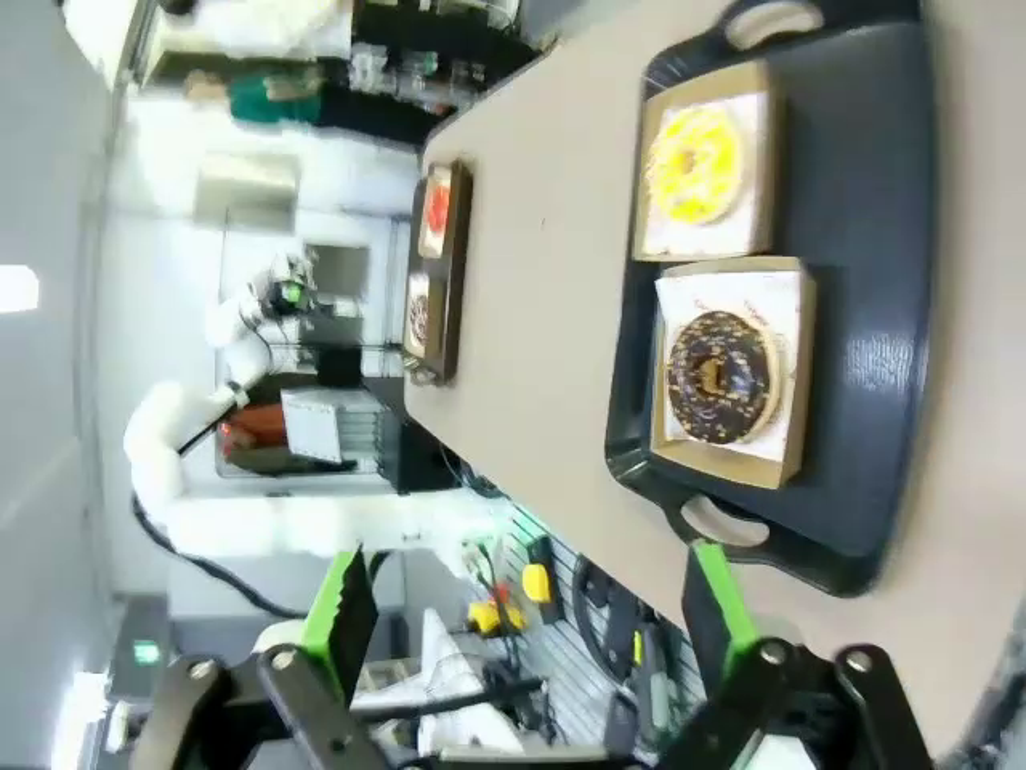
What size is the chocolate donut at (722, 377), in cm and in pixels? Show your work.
Real size ~ 9.0 cm
Edge pixels: (713, 443), (722, 312)
Apparent size = sqrt((722 - 713)**2 + (443 - 312)**2) = 131 px
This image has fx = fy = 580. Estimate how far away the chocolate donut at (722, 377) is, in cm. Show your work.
Depth = focal length * real size / apparent size = 580 * 9.0 / 131 = 39.8 cm
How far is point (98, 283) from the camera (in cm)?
341.9
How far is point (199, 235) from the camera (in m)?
3.722
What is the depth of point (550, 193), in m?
0.675
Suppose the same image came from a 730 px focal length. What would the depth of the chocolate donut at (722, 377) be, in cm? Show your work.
Depth = focal length * real size / apparent size = 730 * 9.0 / 131 = 50.2 cm
